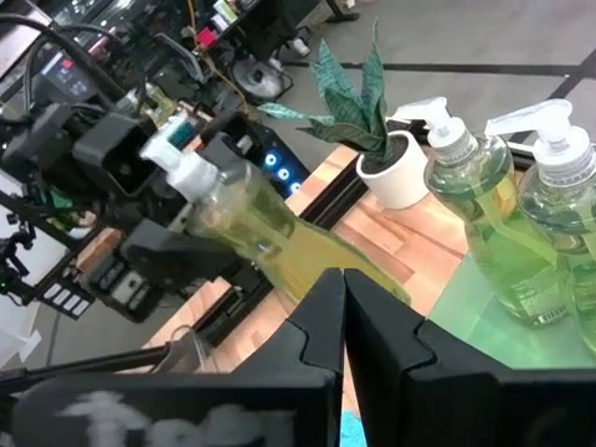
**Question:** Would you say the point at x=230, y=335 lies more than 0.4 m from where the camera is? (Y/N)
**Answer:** Y

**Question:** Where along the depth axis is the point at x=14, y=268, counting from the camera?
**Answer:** The scene depth at the point at x=14, y=268 is 1.66 m.

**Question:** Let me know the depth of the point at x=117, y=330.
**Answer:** The range from the camera to the point at x=117, y=330 is 2.92 m.

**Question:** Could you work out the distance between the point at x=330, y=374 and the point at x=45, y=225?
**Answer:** The actual distance between the point at x=330, y=374 and the point at x=45, y=225 is close to 1.89 m.

